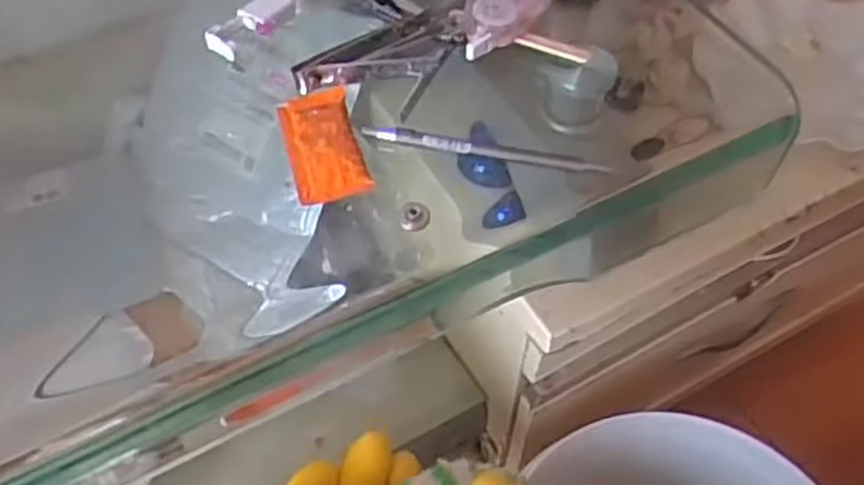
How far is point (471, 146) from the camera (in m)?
0.434
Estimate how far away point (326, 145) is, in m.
0.436
